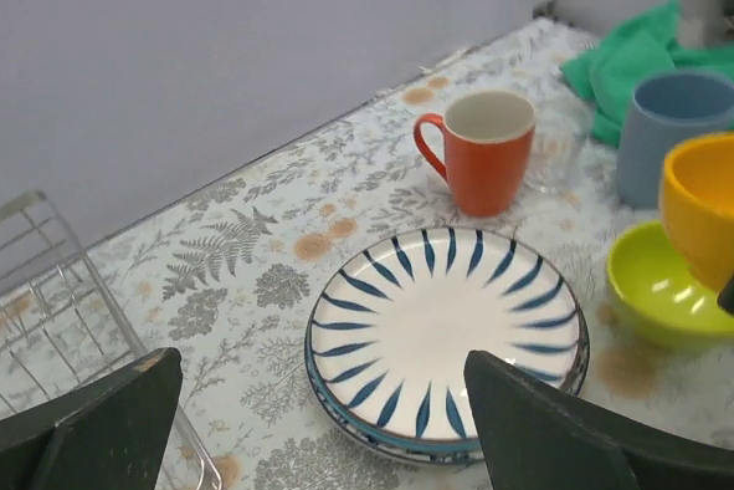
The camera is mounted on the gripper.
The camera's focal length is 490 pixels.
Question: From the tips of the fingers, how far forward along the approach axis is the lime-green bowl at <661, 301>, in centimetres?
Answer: 16.9 cm.

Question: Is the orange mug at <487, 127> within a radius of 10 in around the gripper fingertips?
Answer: No.

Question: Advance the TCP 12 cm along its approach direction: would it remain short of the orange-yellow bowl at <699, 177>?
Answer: Yes.

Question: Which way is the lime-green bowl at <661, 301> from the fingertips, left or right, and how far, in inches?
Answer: Right 10.6 in.

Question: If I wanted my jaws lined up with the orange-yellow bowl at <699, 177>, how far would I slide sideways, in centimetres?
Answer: Right 22.8 cm.

